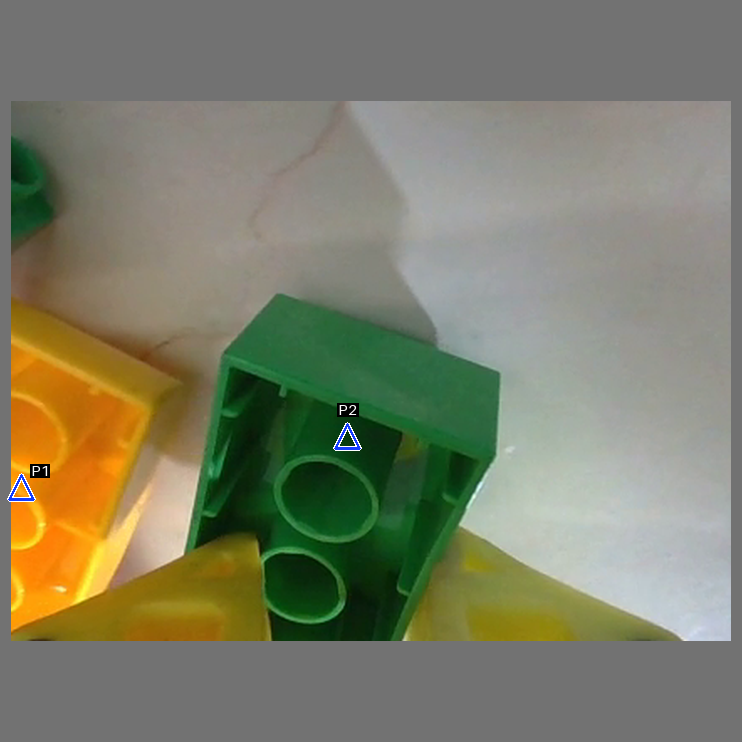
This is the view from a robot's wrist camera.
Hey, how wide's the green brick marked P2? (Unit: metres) 0.030
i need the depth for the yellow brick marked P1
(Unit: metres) 0.091
